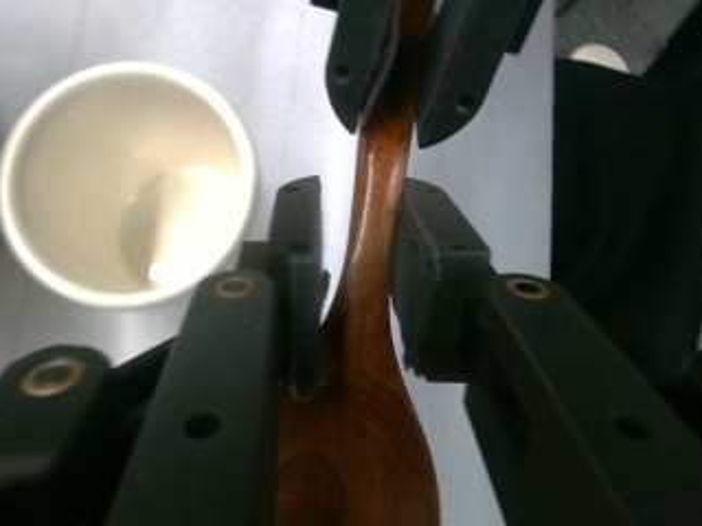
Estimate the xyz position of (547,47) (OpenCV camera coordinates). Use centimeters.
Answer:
(8.4, -9.3, 21.0)

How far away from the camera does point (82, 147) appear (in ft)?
0.436

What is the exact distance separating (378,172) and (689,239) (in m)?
0.250

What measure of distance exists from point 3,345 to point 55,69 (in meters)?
0.112

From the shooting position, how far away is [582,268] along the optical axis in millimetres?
277

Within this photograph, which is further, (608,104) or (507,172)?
(608,104)

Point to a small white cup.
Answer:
[121, 187]

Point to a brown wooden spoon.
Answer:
[352,439]

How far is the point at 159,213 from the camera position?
0.573 feet

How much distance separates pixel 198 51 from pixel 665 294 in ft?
0.860

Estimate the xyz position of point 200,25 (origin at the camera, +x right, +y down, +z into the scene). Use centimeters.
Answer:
(-6.3, -10.0, 19.6)

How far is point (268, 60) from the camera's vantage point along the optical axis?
197mm

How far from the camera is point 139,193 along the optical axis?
17.2 centimetres

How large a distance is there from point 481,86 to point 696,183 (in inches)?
9.58

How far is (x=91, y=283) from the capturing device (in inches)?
4.58

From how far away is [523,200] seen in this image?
0.645 ft

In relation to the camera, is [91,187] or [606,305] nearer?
[91,187]

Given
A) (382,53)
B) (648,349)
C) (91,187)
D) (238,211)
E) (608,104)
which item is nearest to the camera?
(382,53)

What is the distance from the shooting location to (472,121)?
201 millimetres
